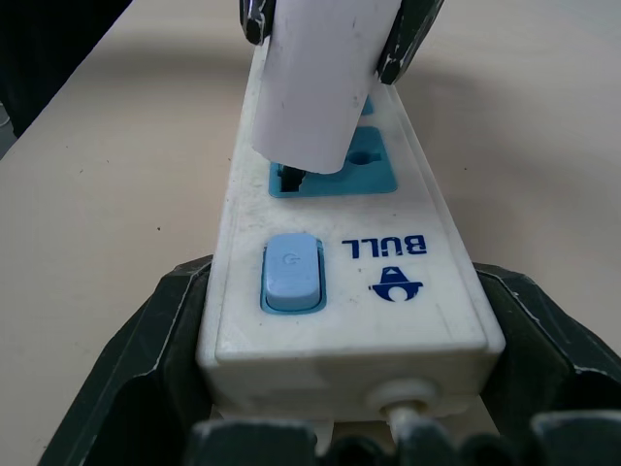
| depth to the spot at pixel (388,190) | 0.092 m |
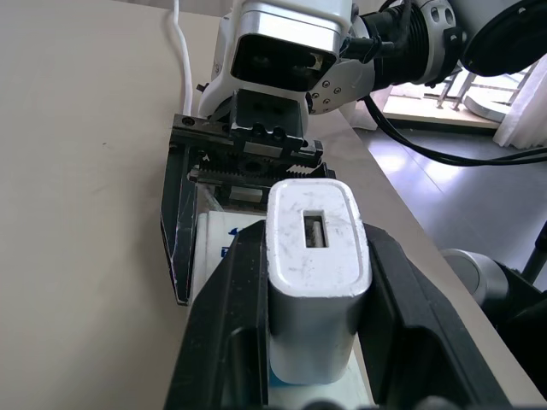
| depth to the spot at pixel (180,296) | 0.132 m |
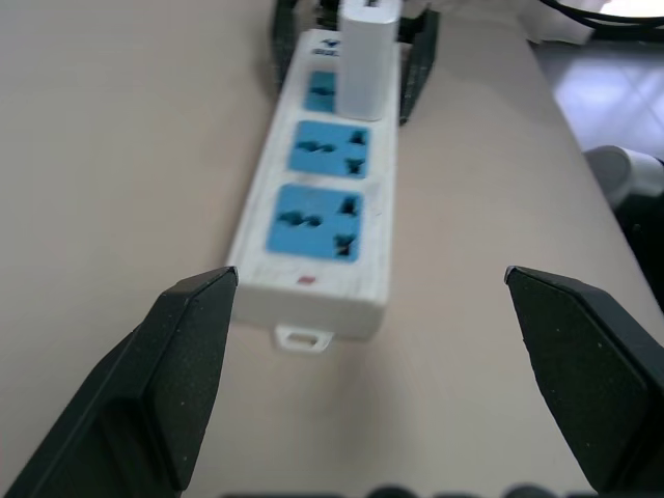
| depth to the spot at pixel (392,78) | 0.210 m |
